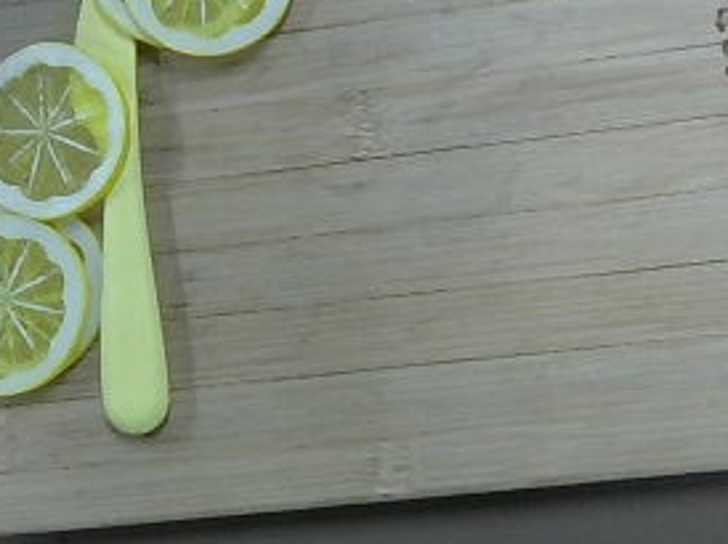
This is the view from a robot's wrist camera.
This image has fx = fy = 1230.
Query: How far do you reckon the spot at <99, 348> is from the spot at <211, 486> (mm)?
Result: Around 58 mm, point to point.
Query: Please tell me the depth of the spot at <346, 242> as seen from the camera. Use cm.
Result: It's 39.6 cm away.
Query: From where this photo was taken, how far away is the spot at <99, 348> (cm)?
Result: Approximately 40.6 cm.
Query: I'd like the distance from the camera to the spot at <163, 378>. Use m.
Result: Its depth is about 0.398 m.
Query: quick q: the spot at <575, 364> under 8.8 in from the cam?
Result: No.
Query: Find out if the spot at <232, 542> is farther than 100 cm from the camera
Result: No.
